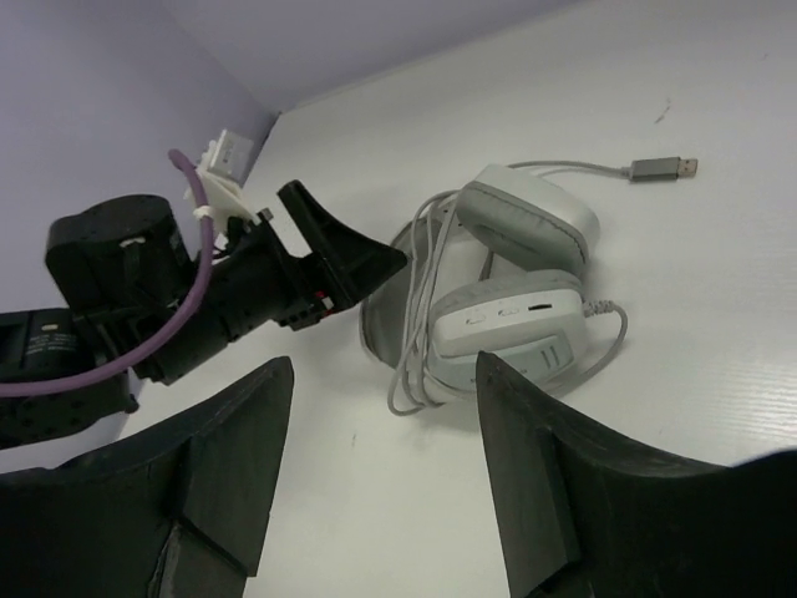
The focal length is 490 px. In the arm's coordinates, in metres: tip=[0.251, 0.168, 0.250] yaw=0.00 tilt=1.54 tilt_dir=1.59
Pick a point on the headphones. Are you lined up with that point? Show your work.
Headphones: at (517, 312)
Going straight down, the gripper lands at: (608, 521)
Error right in the picture ≈ -0.001 m
Error up in the picture ≈ 0.102 m
Picture right, in the arm's axes = (cos(yaw), sin(yaw)) = (cos(0.00), sin(0.00)) = (1.000, 0.000)
Picture up, in the arm's axes = (-sin(yaw), cos(yaw)) = (0.000, 1.000)
Move = error right × picture right + error up × picture up = -0.001 × (1.000, 0.000) + 0.102 × (0.000, 1.000) = (-0.001, 0.102) m
New position = tip + move = (0.251, 0.168) + (-0.001, 0.102) = (0.250, 0.270) m
Distance to move = √((-0.001)² + 0.102²) = 0.102 m
Lined up (within 0.02 m)? 0.102 ≥ 0.02, so no
